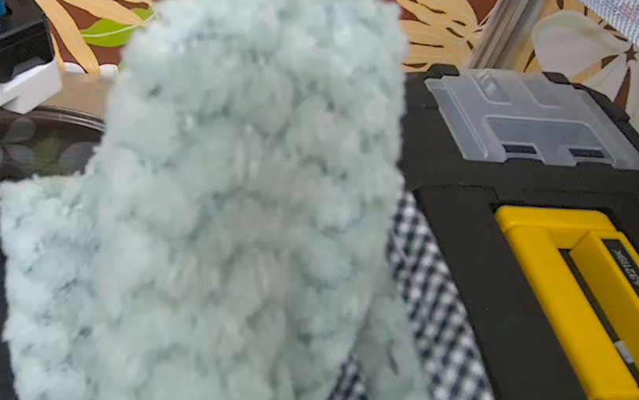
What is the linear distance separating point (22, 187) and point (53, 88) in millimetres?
187

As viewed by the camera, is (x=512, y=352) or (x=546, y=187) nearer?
(x=512, y=352)

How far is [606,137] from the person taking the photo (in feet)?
1.359

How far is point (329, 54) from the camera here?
7.2 centimetres

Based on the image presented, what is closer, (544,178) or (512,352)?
(512,352)

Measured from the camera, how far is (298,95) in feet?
0.232

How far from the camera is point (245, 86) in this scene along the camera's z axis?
0.066m

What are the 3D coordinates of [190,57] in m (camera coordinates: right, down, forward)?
(-0.016, -0.017, 0.063)

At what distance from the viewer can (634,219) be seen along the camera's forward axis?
0.361 m

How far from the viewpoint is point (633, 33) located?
0.330 meters

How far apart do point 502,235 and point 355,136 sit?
0.266 metres

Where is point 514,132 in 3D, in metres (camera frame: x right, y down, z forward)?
(0.124, -0.043, 0.390)

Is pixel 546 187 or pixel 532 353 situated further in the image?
pixel 546 187

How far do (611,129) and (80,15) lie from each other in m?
0.531

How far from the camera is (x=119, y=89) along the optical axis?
6.5 cm

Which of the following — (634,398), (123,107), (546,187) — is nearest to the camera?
(123,107)

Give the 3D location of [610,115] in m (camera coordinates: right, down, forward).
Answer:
(0.202, -0.059, 0.436)

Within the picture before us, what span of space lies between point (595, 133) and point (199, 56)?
1.326 feet

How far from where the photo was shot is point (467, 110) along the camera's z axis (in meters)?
0.396

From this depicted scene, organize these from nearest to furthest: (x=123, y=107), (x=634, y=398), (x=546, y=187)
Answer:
(x=123, y=107) < (x=634, y=398) < (x=546, y=187)

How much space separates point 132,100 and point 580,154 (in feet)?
1.244

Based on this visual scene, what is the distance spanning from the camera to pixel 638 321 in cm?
31.3
